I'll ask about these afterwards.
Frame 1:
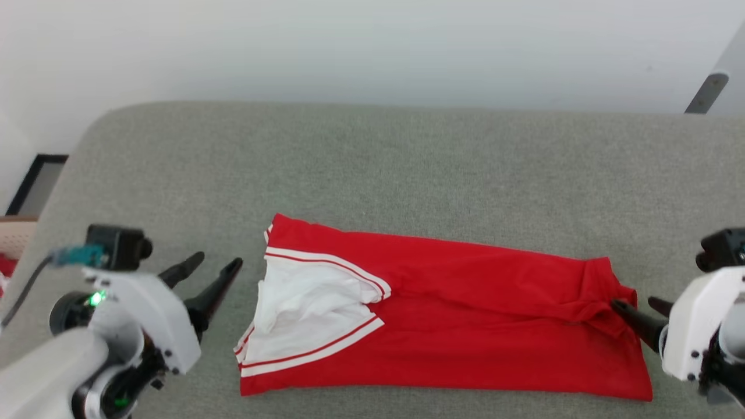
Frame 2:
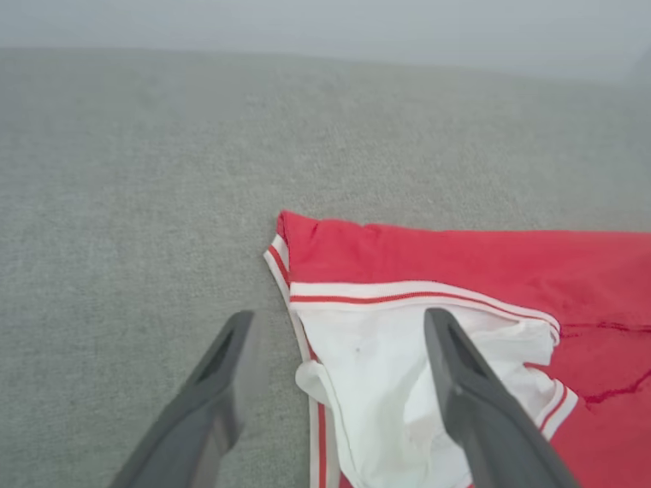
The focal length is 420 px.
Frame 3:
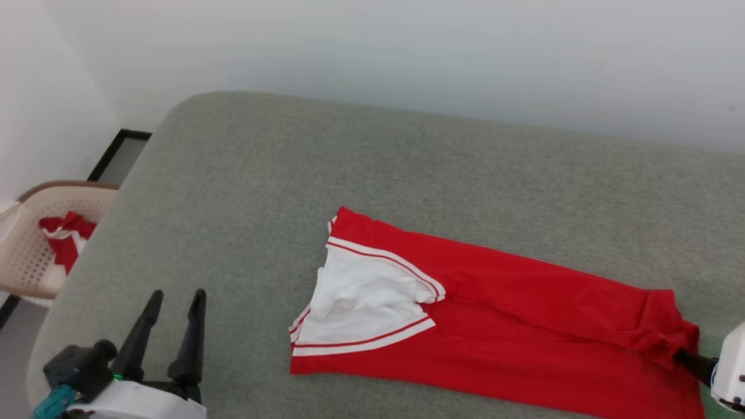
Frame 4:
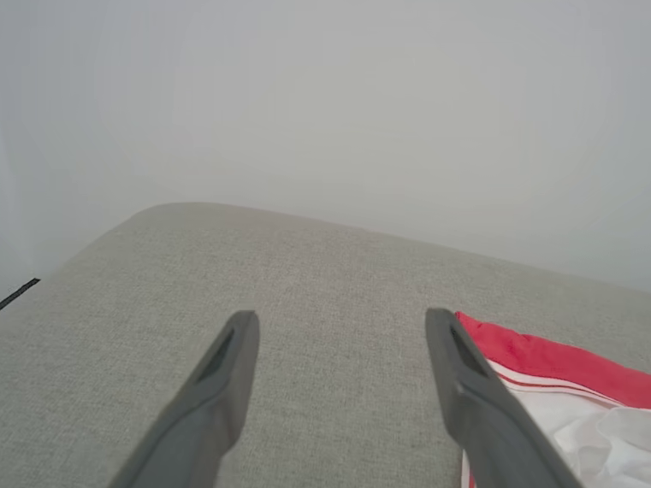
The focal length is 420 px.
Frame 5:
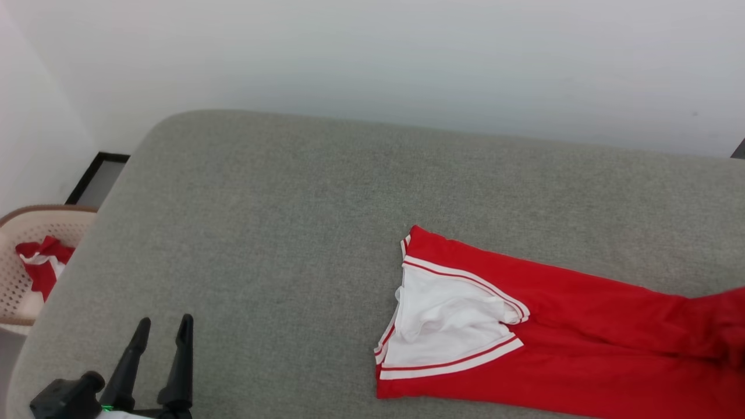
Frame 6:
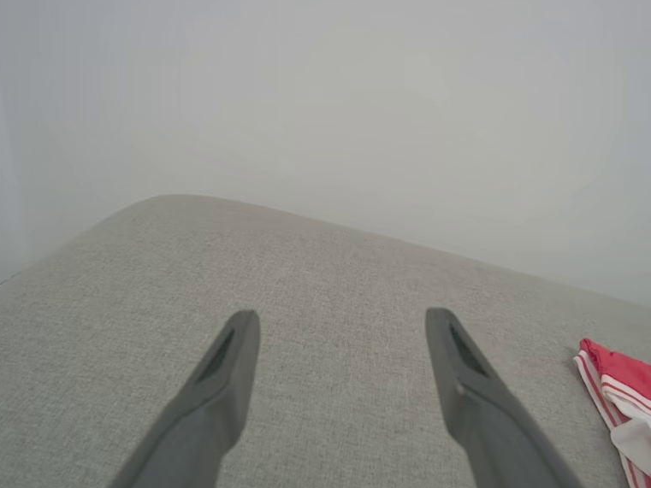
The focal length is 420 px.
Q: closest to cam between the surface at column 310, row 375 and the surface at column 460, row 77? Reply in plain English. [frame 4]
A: I'd say the surface at column 310, row 375.
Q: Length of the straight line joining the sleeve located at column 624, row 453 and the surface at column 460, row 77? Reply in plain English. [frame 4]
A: I'd say 466 millimeters.
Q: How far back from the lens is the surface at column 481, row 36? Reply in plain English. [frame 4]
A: 516 millimeters from the camera.
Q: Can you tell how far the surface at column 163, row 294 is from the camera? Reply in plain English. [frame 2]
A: Around 237 millimeters.
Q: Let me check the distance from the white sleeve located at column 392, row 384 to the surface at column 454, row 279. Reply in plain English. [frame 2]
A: It's about 89 millimeters.
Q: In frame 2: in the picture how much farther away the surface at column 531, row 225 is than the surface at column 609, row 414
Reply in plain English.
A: 65 millimeters, approximately.
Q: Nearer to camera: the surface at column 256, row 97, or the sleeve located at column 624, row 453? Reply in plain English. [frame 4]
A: The sleeve located at column 624, row 453, I think.
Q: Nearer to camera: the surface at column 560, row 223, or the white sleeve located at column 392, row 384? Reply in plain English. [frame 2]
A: I'd say the white sleeve located at column 392, row 384.
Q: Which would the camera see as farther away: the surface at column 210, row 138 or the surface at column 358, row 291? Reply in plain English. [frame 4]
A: It's the surface at column 210, row 138.
